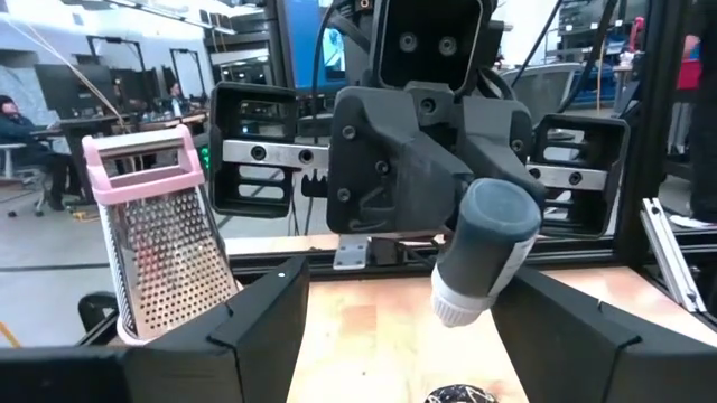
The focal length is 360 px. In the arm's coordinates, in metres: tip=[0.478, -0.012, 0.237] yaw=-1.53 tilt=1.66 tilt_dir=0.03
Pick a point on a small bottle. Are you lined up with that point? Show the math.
Small bottle: pixel (483, 252)
Spot straight below the gripper: below the image
Gap right in the image: about 0.018 m
Gap up in the image: about -0.027 m (as if seen from straight overhead; perspective puts the point's pixel above the landing spot)
Image right, in the arm's axes = (cos(yaw), sin(yaw)) = (cos(-1.53), sin(-1.53)) = (0.041, -0.999)
Image up, in the arm's axes = (-sin(yaw), cos(yaw)) = (0.999, 0.041)
Move = gap right * image right + gap up * image up = 0.018 * (0.041, -0.999) + (-0.027) * (0.999, 0.041) = (-0.026, -0.019) m
Target = tip + move = (0.478, -0.012) + (-0.026, -0.019) = (0.452, -0.031) m
Length of the move = sqrt((-0.026)^2 + (-0.019)^2) = 0.032 m
Lined up (within 0.02 m)? 0.032 >= 0.02, so no
